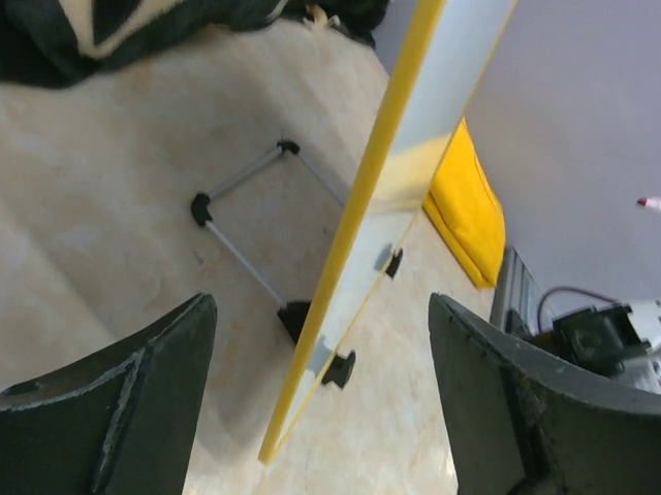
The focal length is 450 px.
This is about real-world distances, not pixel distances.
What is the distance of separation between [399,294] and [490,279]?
0.23 m

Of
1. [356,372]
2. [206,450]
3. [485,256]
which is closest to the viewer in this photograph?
[206,450]

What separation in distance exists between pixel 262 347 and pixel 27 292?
0.15 m

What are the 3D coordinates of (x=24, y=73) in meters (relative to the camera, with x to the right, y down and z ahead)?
(-0.173, -0.098, 0.245)

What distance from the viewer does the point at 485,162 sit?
0.84m

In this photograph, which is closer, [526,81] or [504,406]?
[504,406]

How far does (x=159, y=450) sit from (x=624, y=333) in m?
0.60

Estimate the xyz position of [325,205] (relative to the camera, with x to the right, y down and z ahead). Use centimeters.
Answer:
(-0.5, -4.2, 44.5)

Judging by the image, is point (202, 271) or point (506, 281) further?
point (506, 281)

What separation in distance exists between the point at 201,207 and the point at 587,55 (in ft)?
2.28

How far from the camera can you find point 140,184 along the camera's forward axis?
0.29 meters

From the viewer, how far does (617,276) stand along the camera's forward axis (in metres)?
0.83

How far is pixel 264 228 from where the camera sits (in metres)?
0.36

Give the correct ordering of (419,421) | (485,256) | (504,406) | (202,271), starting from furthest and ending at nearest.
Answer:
(485,256)
(419,421)
(202,271)
(504,406)

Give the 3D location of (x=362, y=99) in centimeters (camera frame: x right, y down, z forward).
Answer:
(4.4, -21.0, 63.4)

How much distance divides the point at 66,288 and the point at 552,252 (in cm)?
84.2

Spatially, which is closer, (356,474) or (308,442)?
(308,442)

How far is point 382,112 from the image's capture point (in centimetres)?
12.1

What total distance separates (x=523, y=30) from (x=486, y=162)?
0.22m

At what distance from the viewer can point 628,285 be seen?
826 millimetres

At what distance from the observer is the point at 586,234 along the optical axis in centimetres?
81.8

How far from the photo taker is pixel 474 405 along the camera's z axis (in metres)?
0.10

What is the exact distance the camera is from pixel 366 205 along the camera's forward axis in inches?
5.43
